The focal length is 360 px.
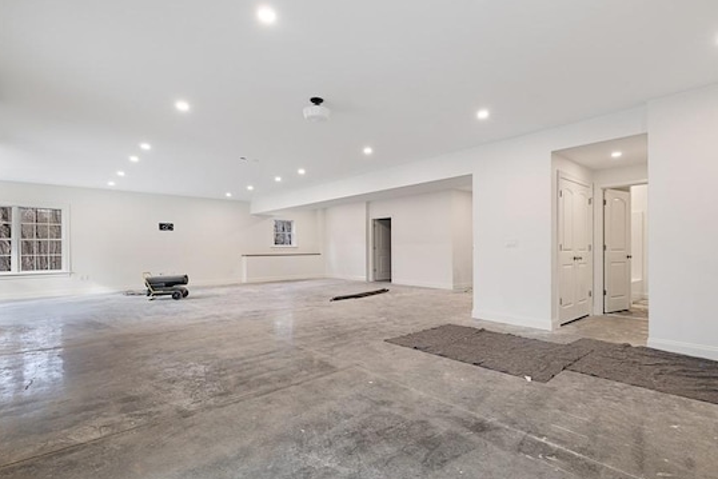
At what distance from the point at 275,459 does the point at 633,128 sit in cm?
477

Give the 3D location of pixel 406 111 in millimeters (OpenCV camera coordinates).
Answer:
(575, -1508, 4234)

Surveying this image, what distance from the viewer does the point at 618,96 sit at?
367 cm

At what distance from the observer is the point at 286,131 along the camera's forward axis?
16.5 ft

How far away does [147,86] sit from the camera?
3631 mm

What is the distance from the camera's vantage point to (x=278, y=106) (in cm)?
411

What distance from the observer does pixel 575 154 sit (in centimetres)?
482

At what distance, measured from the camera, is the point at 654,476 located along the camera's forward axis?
168 centimetres

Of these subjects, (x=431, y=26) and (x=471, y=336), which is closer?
(x=431, y=26)

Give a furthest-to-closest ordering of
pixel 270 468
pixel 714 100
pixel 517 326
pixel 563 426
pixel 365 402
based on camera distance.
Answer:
pixel 517 326 → pixel 714 100 → pixel 365 402 → pixel 563 426 → pixel 270 468

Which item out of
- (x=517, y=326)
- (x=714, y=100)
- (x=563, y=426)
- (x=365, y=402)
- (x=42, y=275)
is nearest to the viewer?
(x=563, y=426)

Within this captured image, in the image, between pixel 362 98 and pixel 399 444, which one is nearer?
pixel 399 444

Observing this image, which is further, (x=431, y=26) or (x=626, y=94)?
(x=626, y=94)

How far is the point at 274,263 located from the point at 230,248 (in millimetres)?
1471

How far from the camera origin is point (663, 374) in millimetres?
3000

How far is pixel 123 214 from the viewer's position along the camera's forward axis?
10.1 metres

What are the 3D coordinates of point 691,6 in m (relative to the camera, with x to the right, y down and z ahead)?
(2.19, -1.53, 2.27)

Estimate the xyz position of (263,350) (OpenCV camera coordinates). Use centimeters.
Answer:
(-106, 125, 403)

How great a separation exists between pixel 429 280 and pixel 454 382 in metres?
6.77

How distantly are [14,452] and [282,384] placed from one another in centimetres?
159

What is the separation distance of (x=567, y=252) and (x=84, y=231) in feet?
36.3

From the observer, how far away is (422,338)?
14.3 feet

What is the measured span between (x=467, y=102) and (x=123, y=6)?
3101 mm
